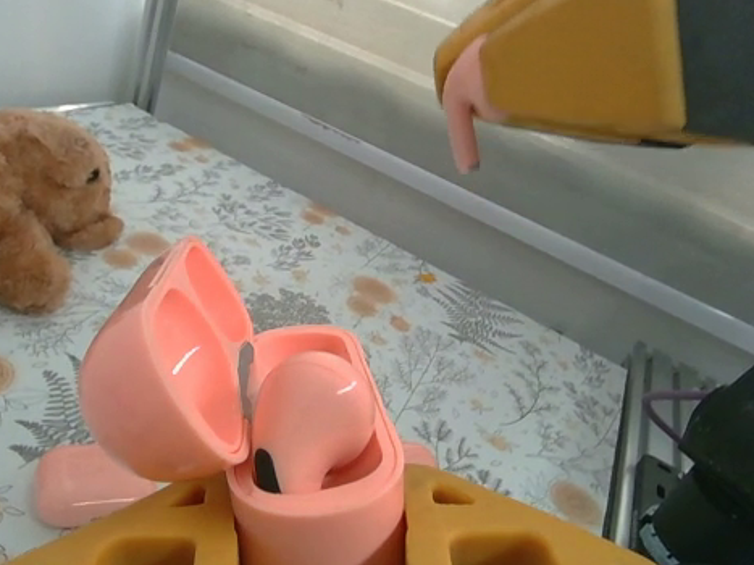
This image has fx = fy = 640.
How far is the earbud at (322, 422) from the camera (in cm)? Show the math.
Actual size ≈ 1.4 cm
Endpoints: (254, 422), (373, 422)
Size in pixels = 373 - 254 = 119 px
Depth = focal length · actual size / size in pixels = 640 · 1.4 / 119 = 7.5 cm
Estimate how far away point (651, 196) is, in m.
0.711
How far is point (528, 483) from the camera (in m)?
0.451
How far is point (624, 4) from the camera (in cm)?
12.1
